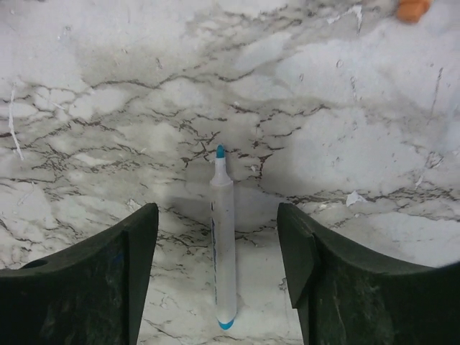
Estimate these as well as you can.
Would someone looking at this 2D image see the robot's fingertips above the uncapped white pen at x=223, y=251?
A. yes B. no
A
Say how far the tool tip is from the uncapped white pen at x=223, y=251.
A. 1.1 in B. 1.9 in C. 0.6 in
A
